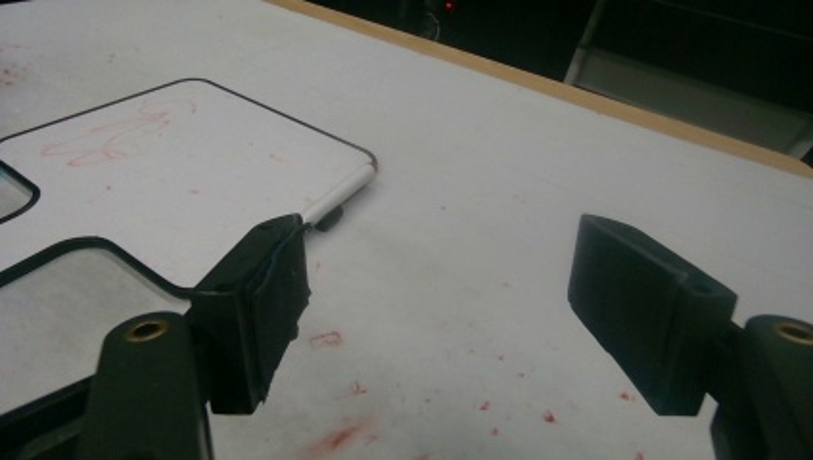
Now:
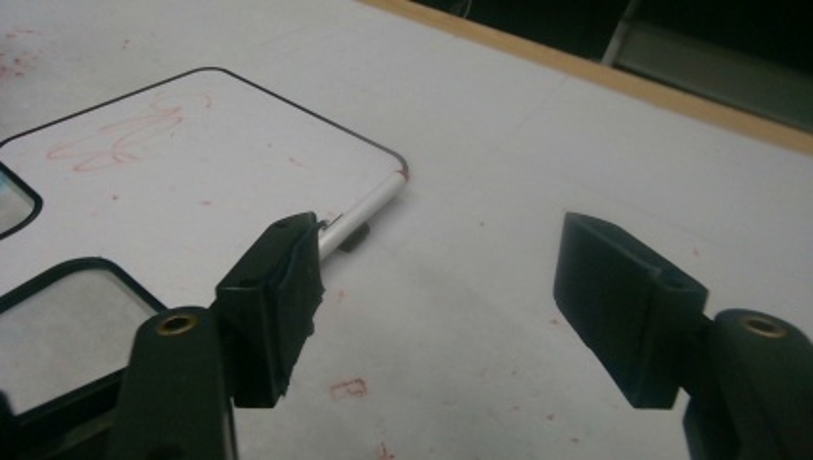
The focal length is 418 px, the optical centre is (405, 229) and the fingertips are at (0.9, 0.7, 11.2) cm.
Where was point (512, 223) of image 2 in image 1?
[473, 208]
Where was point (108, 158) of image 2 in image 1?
[100, 154]
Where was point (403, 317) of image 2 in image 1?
[374, 283]
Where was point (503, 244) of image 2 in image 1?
[464, 225]
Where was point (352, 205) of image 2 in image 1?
[326, 192]
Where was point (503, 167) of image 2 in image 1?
[464, 162]
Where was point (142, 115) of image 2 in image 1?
[131, 119]
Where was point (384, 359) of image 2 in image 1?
[358, 316]
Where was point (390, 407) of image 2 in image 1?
[363, 353]
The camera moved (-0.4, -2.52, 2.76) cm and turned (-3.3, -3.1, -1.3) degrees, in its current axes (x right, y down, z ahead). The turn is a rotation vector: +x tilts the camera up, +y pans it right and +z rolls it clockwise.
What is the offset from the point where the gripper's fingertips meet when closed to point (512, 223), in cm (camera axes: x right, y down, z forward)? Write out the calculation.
Match in image 1: (473, 208)
Lens distortion: small
With the camera's turn undone = (473, 208) rotated by (3.3, 3.1, 1.3) degrees = (498, 185)
Shift in y = 185 - 223 = -38 px
Pixels from centre = 185 - 229 = -44 px
Depth = (focal length * move down - pixels from centre * move ahead) / shift = (418 * (-2.52) - (-44) * 2.76) / (-38) = (-1053.36 - (-121.44)) / (-38) = -931.92 / (-38) = 24.5 cm
Right of the camera = (x - centre x) * depth / focal length = (512 - 405) * 24.5 / 418 = 6.3 cm
Down from the camera = (y - centre y) * depth / focal length = (223 - 229) * 24.5 / 418 = -0.4 cm
Offset = (right, down, depth) - fingertips = (6.3, -0.4, 24.5) - (0.9, 0.7, 11.2) = (5.4, -1.1, 13.3) cm
Between the fingers? no
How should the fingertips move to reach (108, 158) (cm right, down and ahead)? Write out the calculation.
Match in image 1: (100, 154)
Lens distortion: small
With the camera's turn undone = (100, 154) rotated by (3.3, 3.1, 1.3) degrees = (132, 126)
Shift in y = 126 - 158 = -32 px
Pixels from centre = 126 - 229 = -103 px
Depth = (focal length * move down - pixels from centre * move ahead) / shift = (418 * (-2.52) - (-103) * 2.76) / (-32) = (-1053.36 - (-284.28)) / (-32) = -769.08 / (-32) = 24.0 cm
Right of the camera ~ -17.3 cm
Down from the camera ~ -4.1 cm
Offset = (right, down, depth) - fingertips = (-17.3, -4.1, 24.0) - (0.9, 0.7, 11.2) = (-18.2, -4.8, 12.8) cm
Between the fingers? no
